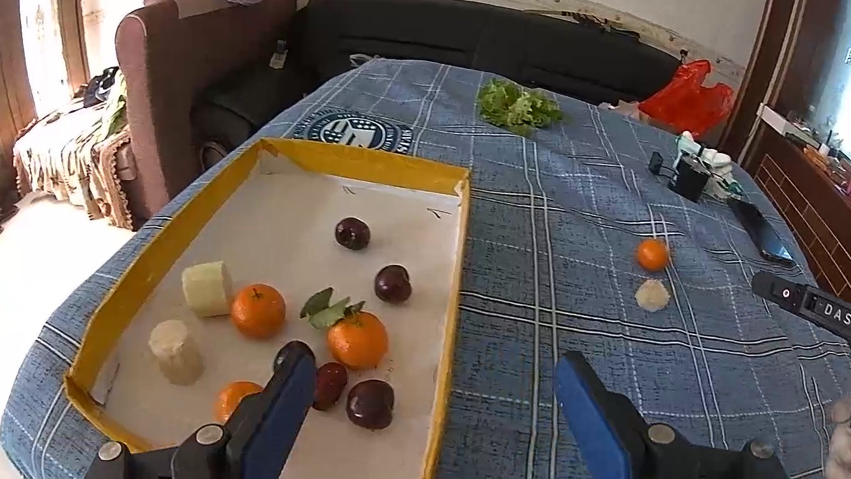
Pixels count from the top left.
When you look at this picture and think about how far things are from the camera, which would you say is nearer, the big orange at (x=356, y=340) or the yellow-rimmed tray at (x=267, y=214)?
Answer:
big orange
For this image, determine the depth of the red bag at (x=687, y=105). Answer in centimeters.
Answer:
102.5
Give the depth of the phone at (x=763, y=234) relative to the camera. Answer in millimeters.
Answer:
425
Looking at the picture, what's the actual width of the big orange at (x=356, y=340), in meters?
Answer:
0.036
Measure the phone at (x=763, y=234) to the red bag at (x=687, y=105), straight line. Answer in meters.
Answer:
0.844
